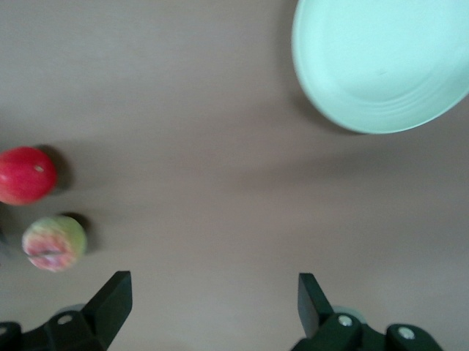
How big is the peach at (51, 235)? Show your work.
Physical size ≈ 8.2 cm
Endpoints: (42, 217), (67, 268)
Size in the image = √((67 - 42)² + (268 - 217)²) = 57 px
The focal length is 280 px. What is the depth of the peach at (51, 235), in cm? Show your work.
Distance from the camera = focal length × physical size / size in the image = 280 × 8.2 / 57 = 40.3 cm
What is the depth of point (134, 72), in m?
0.357
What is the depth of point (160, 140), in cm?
39.0
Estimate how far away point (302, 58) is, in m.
0.324
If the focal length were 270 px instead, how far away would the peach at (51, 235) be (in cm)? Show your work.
Distance from the camera = focal length × physical size / size in the image = 270 × 8.2 / 57 = 38.8 cm
